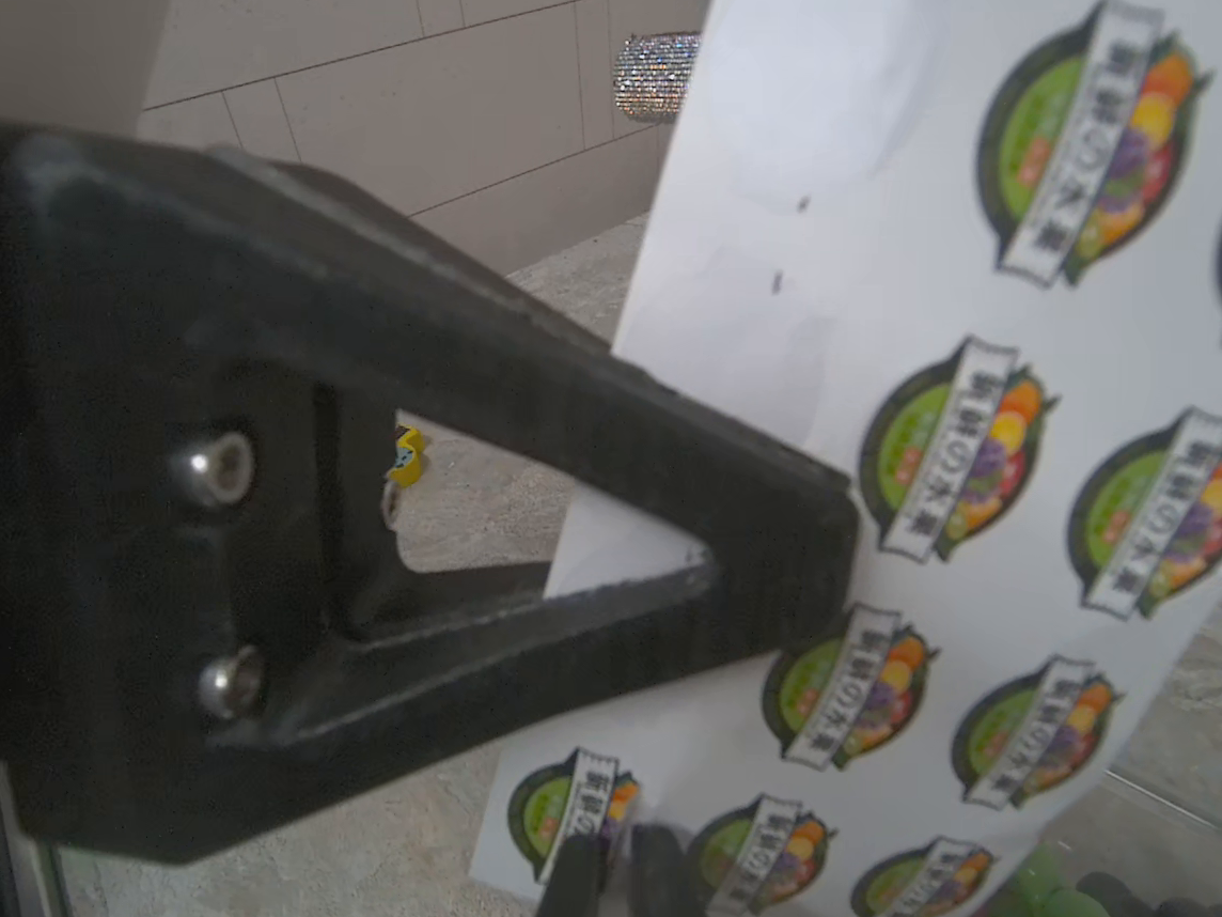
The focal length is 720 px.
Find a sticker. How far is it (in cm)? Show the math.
Position in the image: (1087, 122)
Edge pixels: (1019, 65), (1148, 222)
Apparent span = sqrt((1148 - 1019)^2 + (222 - 65)^2) = 203 px
Actual span: about 1.9 cm
Distance = focal length * actual span / apparent span = 720 * 1.9 / 203 = 6.7 cm
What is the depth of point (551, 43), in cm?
62.7
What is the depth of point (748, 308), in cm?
7.6
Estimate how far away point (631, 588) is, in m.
0.082
